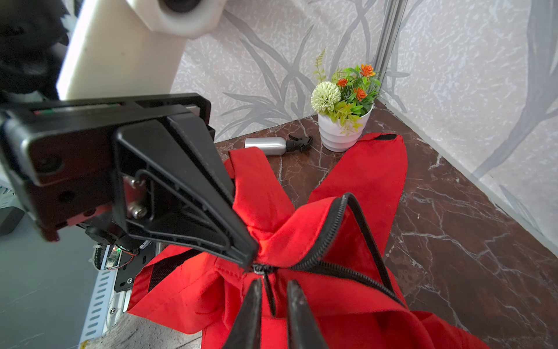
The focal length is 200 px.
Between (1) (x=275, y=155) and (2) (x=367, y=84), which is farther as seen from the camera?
(1) (x=275, y=155)

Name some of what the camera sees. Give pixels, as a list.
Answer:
- zipper slider (260,268)
- zipper teeth (335,226)

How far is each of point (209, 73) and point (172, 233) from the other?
0.546 meters

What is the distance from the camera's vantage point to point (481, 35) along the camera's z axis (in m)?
0.392

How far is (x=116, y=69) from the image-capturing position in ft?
0.291

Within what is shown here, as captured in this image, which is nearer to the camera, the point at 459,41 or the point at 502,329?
the point at 502,329

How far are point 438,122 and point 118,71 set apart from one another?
678mm

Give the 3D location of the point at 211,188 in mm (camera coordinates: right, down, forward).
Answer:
(-29, 6, 94)

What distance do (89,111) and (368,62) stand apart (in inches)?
29.66

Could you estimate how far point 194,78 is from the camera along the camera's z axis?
548 mm

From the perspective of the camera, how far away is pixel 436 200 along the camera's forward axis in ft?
1.391

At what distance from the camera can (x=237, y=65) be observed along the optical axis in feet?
1.816

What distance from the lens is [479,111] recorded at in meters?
0.427

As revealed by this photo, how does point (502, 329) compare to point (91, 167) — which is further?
point (502, 329)

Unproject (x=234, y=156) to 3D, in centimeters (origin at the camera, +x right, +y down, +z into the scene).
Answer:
(-2.3, -1.1, 12.1)

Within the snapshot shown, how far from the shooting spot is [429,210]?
41.2 centimetres

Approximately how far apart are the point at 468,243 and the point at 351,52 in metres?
0.547

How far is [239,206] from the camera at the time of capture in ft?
0.312
